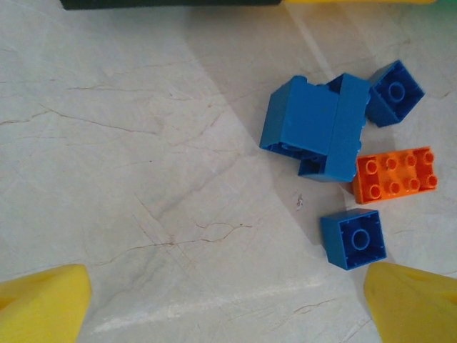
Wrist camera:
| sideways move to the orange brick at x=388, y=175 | Right 110 mm. |
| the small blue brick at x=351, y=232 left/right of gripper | Right. |
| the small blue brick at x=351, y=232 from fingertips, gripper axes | Right 79 mm; down 39 mm; forward 73 mm. |
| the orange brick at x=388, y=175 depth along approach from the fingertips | 100 mm. |
